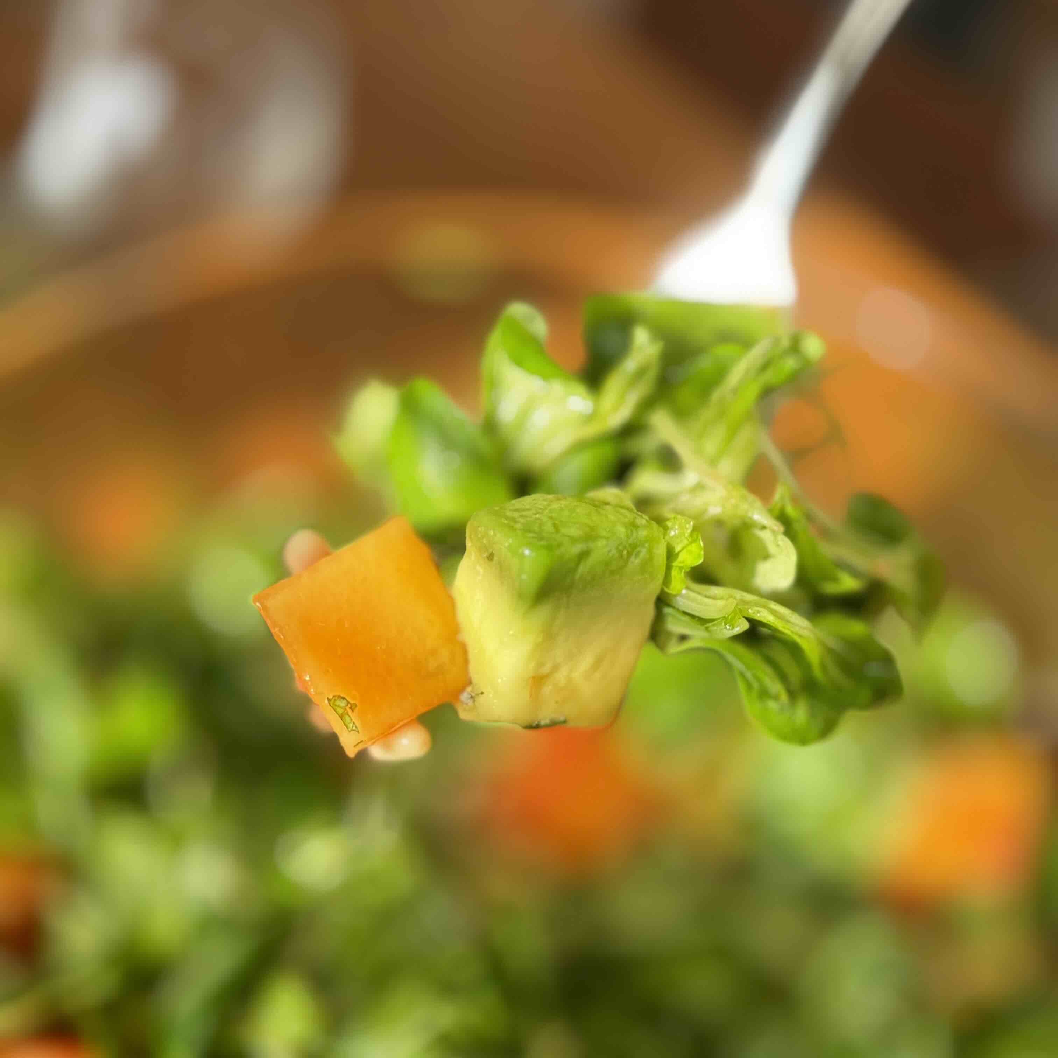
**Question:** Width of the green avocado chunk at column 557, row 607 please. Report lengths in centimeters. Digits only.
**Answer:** 1.8

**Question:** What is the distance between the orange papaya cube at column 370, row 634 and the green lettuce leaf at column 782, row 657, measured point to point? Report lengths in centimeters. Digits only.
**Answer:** 3.9

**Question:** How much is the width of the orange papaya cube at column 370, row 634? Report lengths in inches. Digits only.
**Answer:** 0.6

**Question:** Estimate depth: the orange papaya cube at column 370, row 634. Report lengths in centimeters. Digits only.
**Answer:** 14.9

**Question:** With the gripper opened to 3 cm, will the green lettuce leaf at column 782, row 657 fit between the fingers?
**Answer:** yep

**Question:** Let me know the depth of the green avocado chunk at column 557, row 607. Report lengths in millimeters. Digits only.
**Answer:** 145

